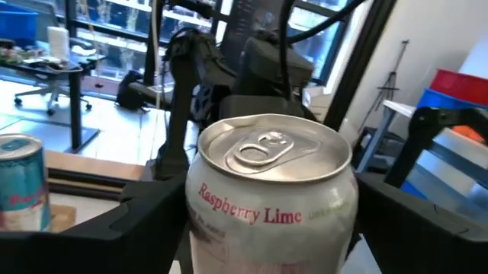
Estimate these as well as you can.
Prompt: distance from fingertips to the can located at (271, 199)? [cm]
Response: 3.6

